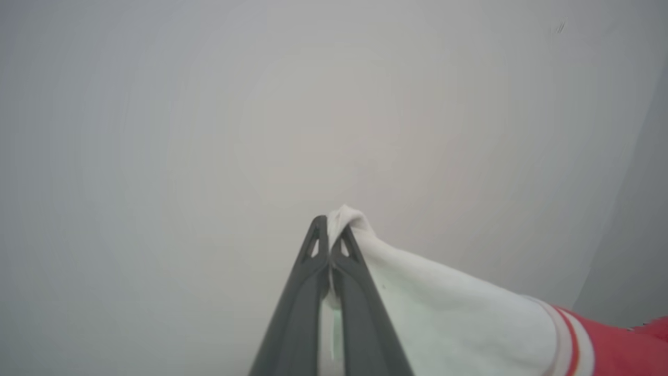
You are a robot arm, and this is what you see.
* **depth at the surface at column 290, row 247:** 17.3 in
